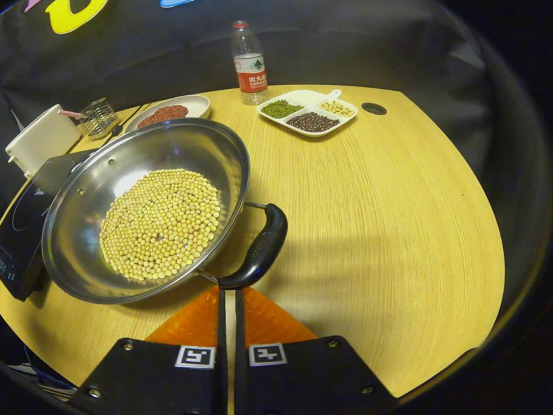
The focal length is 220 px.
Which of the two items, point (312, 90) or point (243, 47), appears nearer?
point (243, 47)

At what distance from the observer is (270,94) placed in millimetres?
453

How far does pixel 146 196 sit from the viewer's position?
9.78 inches

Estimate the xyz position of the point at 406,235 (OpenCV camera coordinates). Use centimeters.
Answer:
(14.9, 3.6, 21.1)

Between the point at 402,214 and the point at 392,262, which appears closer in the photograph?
the point at 392,262

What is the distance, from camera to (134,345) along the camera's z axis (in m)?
0.055

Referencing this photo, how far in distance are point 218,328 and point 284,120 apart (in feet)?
1.126

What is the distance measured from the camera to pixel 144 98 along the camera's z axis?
1.667ft

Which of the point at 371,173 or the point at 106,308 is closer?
the point at 106,308

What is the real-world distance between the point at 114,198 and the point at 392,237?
1.195ft

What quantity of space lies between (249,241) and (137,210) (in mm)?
153

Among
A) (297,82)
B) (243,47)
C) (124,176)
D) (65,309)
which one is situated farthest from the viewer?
(297,82)

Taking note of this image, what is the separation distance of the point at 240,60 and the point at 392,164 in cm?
34.9

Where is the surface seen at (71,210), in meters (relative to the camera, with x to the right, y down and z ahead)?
(-0.269, 0.008, 0.193)

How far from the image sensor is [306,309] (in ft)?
0.574

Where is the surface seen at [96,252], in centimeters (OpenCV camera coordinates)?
(-21.4, 6.7, 19.2)

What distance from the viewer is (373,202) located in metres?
0.243

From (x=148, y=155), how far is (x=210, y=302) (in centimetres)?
26.2

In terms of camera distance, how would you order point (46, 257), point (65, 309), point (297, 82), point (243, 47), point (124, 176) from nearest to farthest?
point (46, 257), point (65, 309), point (124, 176), point (243, 47), point (297, 82)

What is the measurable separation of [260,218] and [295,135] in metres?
0.182

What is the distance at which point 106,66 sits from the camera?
0.378 m

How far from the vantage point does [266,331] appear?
8.9 cm

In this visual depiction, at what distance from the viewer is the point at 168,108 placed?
1.339 feet
